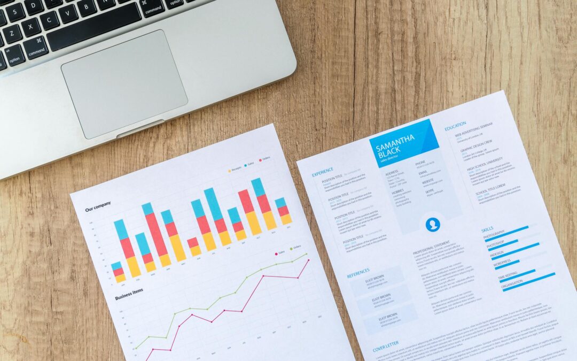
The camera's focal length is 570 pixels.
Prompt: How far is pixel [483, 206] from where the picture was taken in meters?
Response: 0.541 meters.

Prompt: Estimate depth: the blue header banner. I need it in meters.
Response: It's about 0.544 meters away.

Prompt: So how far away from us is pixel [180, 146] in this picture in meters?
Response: Approximately 0.551 meters.

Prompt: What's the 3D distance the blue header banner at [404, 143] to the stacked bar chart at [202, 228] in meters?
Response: Approximately 0.212 meters.

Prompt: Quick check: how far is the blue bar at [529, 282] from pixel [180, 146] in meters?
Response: My estimate is 0.358 meters.

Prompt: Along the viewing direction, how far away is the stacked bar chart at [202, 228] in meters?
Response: Estimated at 0.552 meters.

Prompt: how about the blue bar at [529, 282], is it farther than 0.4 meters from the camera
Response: yes

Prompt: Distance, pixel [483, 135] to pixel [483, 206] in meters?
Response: I get 0.069 meters.

